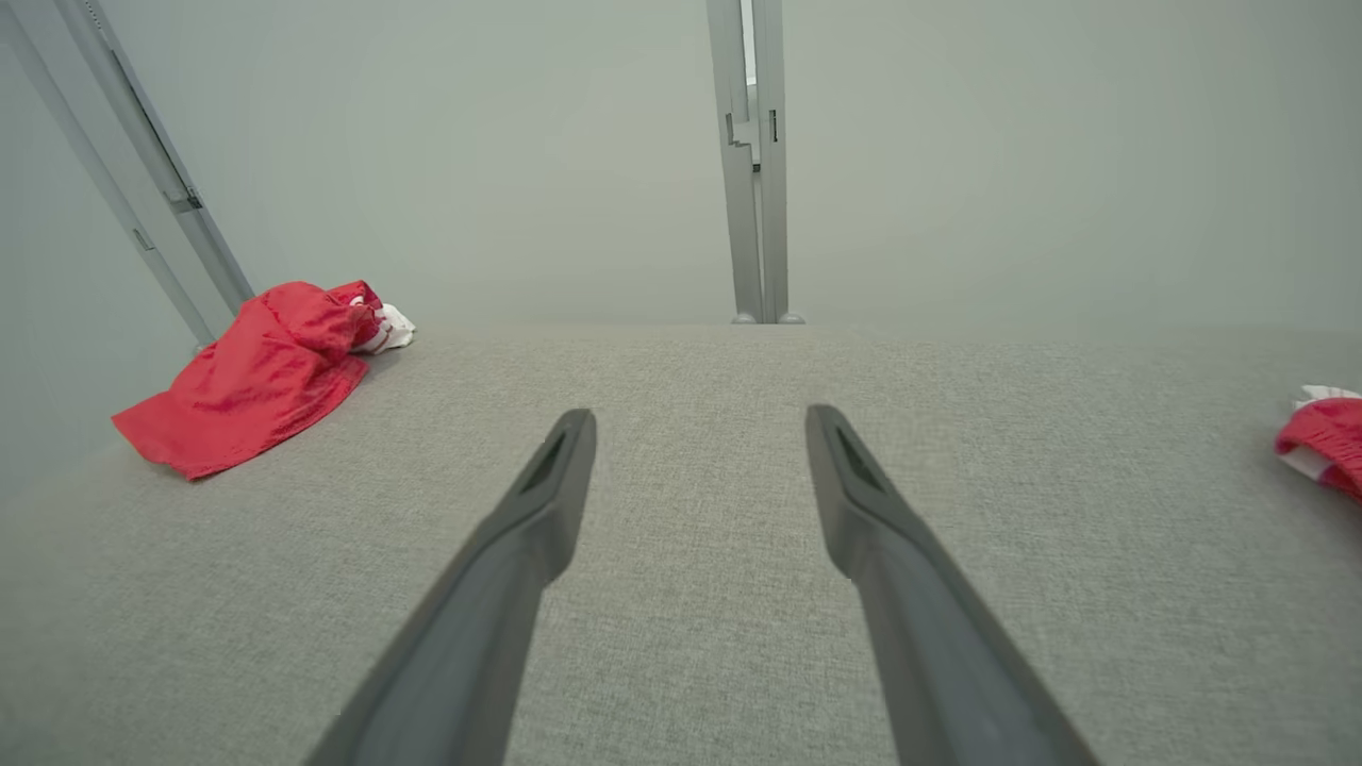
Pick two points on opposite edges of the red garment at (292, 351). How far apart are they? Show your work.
Actual size: about 21.2 cm
Opposite edges: (165, 463), (367, 287)
Apparent size = sqrt((367 - 165)^2 + (463 - 287)^2) = 268 px
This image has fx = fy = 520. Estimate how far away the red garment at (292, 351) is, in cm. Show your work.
Distance = focal length * actual size / apparent size = 520 * 21.2 / 268 = 41.1 cm
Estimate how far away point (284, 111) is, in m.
0.776
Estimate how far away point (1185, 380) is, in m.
0.305
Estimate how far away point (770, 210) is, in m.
0.675
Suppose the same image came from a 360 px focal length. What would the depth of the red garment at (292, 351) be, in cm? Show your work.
Distance = focal length * actual size / apparent size = 360 * 21.2 / 268 = 28.5 cm
